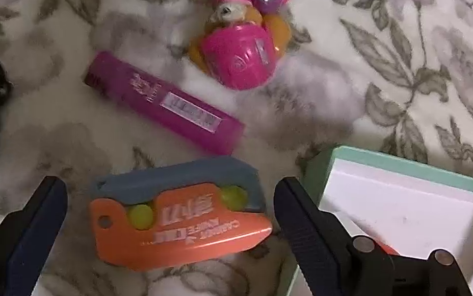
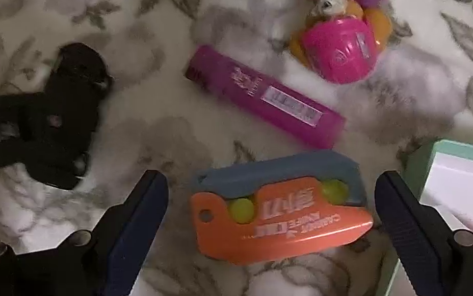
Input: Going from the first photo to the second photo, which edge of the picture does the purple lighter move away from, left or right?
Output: Left.
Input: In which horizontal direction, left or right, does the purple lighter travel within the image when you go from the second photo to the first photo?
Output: Left.
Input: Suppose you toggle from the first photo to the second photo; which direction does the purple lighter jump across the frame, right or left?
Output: Right.
